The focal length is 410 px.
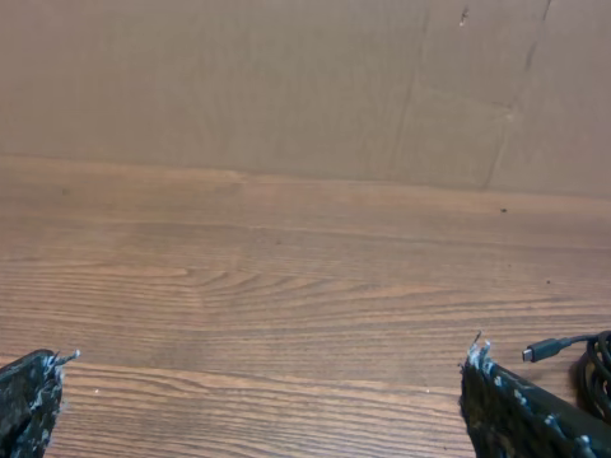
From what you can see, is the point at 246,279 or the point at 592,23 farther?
the point at 592,23

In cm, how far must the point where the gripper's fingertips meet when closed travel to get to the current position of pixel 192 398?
20.9

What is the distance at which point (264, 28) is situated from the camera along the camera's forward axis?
1.729 feet

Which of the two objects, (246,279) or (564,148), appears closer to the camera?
(246,279)

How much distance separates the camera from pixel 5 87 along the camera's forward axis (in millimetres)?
542

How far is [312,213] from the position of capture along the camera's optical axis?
20.65 inches

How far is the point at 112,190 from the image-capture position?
0.53 m

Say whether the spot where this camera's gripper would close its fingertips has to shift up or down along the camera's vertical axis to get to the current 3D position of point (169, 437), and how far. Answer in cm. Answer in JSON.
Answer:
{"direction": "down", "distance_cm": 9.6}

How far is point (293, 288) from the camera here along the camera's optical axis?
1.280ft

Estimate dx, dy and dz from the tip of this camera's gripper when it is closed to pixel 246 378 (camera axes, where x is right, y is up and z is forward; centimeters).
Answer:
(-3.3, -7.4, 20.0)

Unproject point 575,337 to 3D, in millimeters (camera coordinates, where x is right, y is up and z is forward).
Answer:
(208, -84, 337)

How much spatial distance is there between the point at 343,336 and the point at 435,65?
1.311 feet

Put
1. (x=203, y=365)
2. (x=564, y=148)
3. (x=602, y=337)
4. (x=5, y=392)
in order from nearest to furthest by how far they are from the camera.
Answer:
(x=5, y=392)
(x=203, y=365)
(x=602, y=337)
(x=564, y=148)

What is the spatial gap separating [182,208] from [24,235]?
6.88 inches

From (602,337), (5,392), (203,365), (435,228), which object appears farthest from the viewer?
(435,228)

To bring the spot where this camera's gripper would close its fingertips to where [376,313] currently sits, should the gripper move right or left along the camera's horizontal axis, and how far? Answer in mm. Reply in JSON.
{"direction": "right", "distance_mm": 71}

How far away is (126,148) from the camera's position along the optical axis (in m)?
0.59

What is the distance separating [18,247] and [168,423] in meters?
0.27

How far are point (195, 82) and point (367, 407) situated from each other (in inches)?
18.16

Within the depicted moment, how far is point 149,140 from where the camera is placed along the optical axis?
589mm

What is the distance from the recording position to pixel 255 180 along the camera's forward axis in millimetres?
594

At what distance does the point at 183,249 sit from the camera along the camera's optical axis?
1.395 feet

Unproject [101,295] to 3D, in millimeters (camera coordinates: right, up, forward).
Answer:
(-181, -59, 351)

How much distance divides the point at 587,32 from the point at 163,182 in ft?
1.90

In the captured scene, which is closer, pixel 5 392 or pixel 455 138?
pixel 5 392

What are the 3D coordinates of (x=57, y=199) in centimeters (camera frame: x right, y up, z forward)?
(-31.1, 3.8, 49.1)

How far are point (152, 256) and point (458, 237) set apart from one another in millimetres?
350
